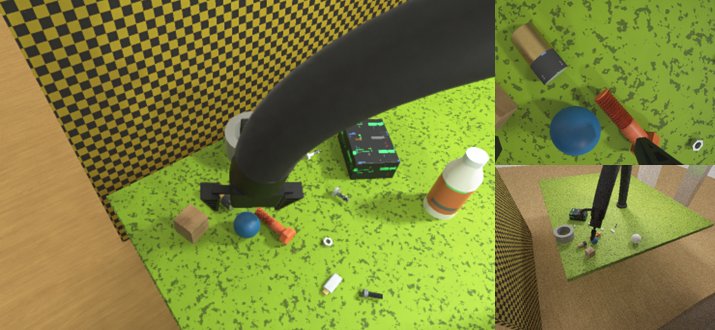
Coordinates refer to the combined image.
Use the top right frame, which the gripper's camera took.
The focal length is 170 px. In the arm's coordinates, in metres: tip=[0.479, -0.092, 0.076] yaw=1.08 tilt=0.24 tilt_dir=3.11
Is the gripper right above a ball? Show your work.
Ball: pixel (575, 130)
Spot straight below the gripper: (570, 134)
Gap right in the image ≈ 0.003 m
Gap up in the image ≈ 0.003 m
Image right, in the arm's axes = (cos(yaw), sin(yaw)) = (cos(1.08), sin(1.08)) = (0.471, 0.882)
Image up, in the arm's axes = (-sin(yaw), cos(yaw)) = (-0.882, 0.471)
Move = gap right × image right + gap up × image up = 0.003 × (0.471, 0.882) + 0.003 × (-0.882, 0.471) = (-0.001, 0.004) m
Goal = tip + move = (0.479, -0.092) + (-0.001, 0.004) = (0.478, -0.088) m
Distance to move = √((-0.001)² + 0.004²) = 0.004 m
Lined up (within 0.02 m)? 0.004 < 0.02, so yes
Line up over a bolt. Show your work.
Bolt: pixel (623, 119)
Spot straight below the gripper: (570, 134)
Gap right in the image ≈ 0.040 m
Gap up in the image ≈ 0.003 m
Image right, in the arm's axes = (cos(yaw), sin(yaw)) = (cos(1.08), sin(1.08)) = (0.471, 0.882)
Image up, in the arm's axes = (-sin(yaw), cos(yaw)) = (-0.882, 0.471)
Move = gap right × image right + gap up × image up = 0.040 × (0.471, 0.882) + 0.003 × (-0.882, 0.471) = (0.016, 0.037) m
Goal = tip + move = (0.479, -0.092) + (0.016, 0.037) = (0.495, -0.055) m
Distance to move = √(0.016² + 0.037²) = 0.040 m
Lined up before moving (within 0.02 m)? 0.040 ≥ 0.02, so no
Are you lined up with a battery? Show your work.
Battery: pixel (537, 52)
Spot straight below the gripper: (570, 134)
Gap right in the image ≈ -0.028 m
Gap up in the image ≈ 0.059 m
Image right, in the arm's axes = (cos(yaw), sin(yaw)) = (cos(1.08), sin(1.08)) = (0.471, 0.882)
Image up, in the arm's axes = (-sin(yaw), cos(yaw)) = (-0.882, 0.471)
Move = gap right × image right + gap up × image up = -0.028 × (0.471, 0.882) + 0.059 × (-0.882, 0.471) = (-0.065, 0.003) m
Goal = tip + move = (0.479, -0.092) + (-0.065, 0.003) = (0.414, -0.089) m
Distance to move = √((-0.065)² + 0.003²) = 0.065 m
Lined up (within 0.02 m)? 0.065 ≥ 0.02, so no
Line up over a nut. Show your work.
Nut: pixel (698, 144)
Spot straight below the gripper: (570, 134)
Gap right in the image ≈ 0.131 m
Gap up in the image ≈ -0.042 m
Image right, in the arm's axes = (cos(yaw), sin(yaw)) = (cos(1.08), sin(1.08)) = (0.471, 0.882)
Image up, in the arm's axes = (-sin(yaw), cos(yaw)) = (-0.882, 0.471)
Move = gap right × image right + gap up × image up = 0.131 × (0.471, 0.882) + (-0.042) × (-0.882, 0.471) = (0.099, 0.096) m
Goal = tip + move = (0.479, -0.092) + (0.099, 0.096) = (0.578, 0.004) m
Distance to move = √(0.099² + 0.096²) = 0.138 m
Lined up before moving (within 0.02 m)? 0.138 ≥ 0.02, so no
